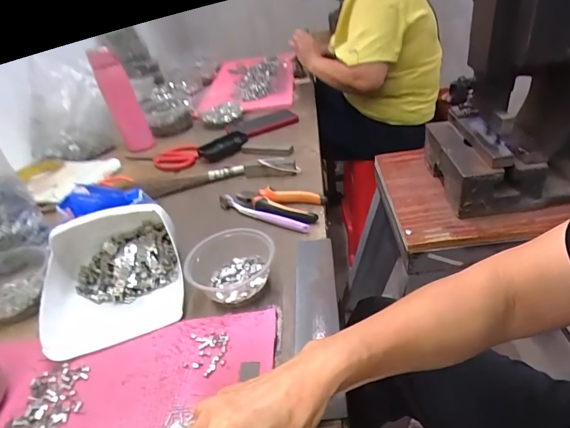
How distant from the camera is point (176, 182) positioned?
28.74 inches

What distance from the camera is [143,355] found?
41.6cm

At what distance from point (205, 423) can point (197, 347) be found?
0.471 ft

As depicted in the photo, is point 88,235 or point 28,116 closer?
point 88,235

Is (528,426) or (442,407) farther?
(442,407)

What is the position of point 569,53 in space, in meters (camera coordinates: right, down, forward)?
(0.374, -0.211, 0.452)

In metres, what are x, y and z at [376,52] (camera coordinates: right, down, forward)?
(0.259, -0.452, 1.018)

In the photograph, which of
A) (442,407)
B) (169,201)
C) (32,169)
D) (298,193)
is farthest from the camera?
(32,169)

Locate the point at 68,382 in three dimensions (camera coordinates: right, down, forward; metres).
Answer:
(-0.217, 0.171, 0.404)

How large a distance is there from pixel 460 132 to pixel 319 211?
296mm

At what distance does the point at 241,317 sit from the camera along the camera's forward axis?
1.412ft

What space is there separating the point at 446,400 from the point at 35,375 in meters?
0.50

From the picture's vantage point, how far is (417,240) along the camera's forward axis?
549 mm

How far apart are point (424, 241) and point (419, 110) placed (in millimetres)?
728

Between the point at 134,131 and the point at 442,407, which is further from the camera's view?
the point at 134,131

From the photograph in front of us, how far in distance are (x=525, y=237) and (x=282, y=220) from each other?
1.209 feet

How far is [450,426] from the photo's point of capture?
19.27 inches

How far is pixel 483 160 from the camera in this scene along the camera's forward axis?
569mm

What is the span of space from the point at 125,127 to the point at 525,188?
817mm

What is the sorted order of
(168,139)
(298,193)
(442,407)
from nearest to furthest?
(442,407), (298,193), (168,139)

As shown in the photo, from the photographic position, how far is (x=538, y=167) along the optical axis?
0.52 meters

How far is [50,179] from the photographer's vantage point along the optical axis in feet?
2.59

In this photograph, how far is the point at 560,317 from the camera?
299 millimetres
